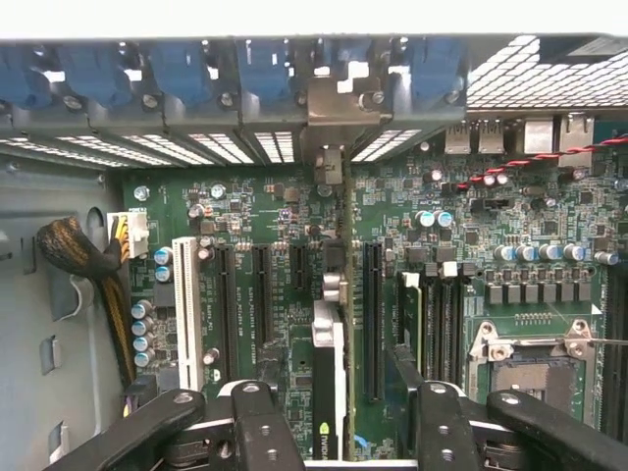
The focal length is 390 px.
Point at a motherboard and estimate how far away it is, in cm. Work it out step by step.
Position in the image: (481, 274)
Edges: (135, 322), (606, 286)
Size in pixels = sqrt((606 - 135)^2 + (322 - 286)^2) = 472 px
True size ≈ 27.1 cm
Depth = focal length * true size / size in pixels = 390 * 27.1 / 472 = 22.4 cm
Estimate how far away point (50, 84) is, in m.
0.099
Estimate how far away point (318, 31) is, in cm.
6.5
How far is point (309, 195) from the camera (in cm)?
21.5
